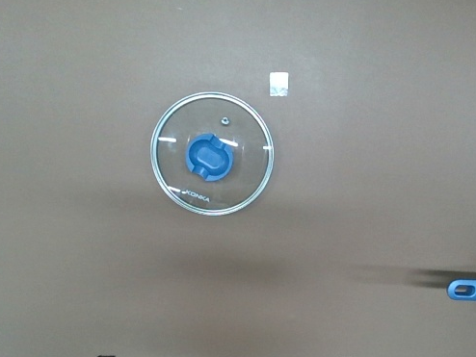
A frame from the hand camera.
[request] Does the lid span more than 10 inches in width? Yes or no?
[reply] No
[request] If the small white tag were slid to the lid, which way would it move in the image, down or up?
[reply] Down
